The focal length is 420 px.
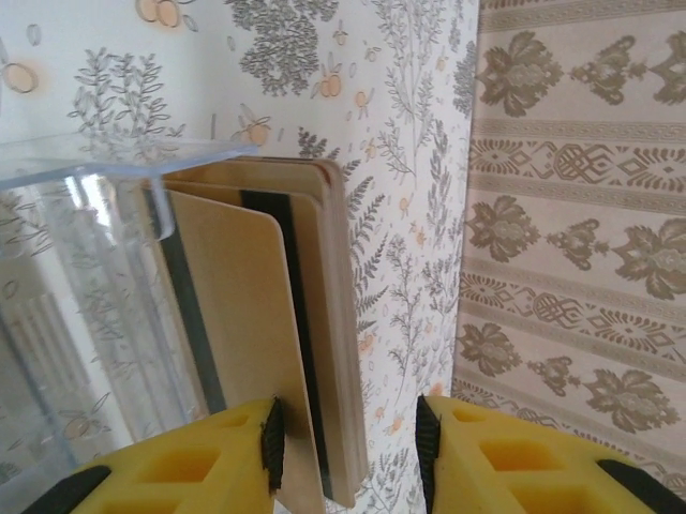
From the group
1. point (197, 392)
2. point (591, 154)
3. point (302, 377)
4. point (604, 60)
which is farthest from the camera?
point (591, 154)

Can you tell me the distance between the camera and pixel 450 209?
37.2cm

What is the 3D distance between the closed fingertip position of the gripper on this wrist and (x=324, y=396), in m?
0.007

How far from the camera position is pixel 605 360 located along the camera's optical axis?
1.269 feet

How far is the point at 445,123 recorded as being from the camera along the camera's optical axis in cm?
33.3

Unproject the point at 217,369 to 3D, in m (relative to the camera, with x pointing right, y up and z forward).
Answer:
(-0.033, -0.029, 0.107)

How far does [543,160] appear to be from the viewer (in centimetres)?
37.0

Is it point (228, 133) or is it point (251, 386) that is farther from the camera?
point (228, 133)

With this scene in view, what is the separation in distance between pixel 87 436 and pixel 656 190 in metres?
0.402

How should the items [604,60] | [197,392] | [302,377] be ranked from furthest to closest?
[604,60]
[197,392]
[302,377]

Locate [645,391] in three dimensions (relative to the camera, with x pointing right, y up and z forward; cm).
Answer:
(26.9, -12.1, 37.2)

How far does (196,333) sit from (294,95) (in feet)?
0.493

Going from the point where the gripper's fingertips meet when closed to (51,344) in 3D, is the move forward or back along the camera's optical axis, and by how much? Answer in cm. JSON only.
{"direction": "forward", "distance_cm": 6.2}

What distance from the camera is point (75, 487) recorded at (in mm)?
60

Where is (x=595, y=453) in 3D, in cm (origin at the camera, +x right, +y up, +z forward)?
(3.9, -3.1, 6.5)

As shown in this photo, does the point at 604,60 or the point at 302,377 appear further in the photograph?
the point at 604,60

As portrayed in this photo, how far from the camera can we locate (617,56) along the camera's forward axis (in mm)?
314

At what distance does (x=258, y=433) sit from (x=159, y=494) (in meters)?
0.021

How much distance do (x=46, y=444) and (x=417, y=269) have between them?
26.6cm

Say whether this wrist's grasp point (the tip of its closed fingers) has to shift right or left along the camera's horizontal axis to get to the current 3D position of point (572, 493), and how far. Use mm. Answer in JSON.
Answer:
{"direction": "right", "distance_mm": 31}

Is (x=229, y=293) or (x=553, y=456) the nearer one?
(x=553, y=456)

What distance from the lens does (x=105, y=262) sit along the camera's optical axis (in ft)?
0.538

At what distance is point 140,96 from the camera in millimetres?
160

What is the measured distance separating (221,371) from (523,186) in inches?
14.05

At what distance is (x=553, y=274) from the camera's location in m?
0.395

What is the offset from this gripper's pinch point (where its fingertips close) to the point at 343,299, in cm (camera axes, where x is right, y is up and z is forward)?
(-0.2, 2.7, -0.8)

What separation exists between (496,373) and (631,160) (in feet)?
0.844
